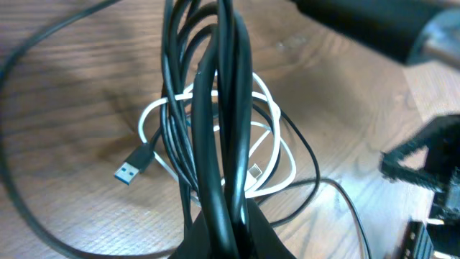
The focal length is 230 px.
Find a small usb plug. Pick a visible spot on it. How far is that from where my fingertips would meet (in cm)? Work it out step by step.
Where the fingertips would meet: at (229, 212), depth ≈ 9.5 cm
Small usb plug: at (138, 161), depth ≈ 16.1 cm
Ahead = object depth - fingertip depth = 16.1 - 9.5 = 6.6 cm
Right of the fingertips ≈ -6.4 cm
Down from the fingertips ≈ -1.2 cm
Straight-line distance = sqrt(ahead^2 + right^2 + down^2) = sqrt(6.6^2 + (-6.4)^2 + (-1.2)^2) = 9.3 cm
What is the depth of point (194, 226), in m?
0.070
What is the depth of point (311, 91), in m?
0.373
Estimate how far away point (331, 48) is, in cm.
44.9
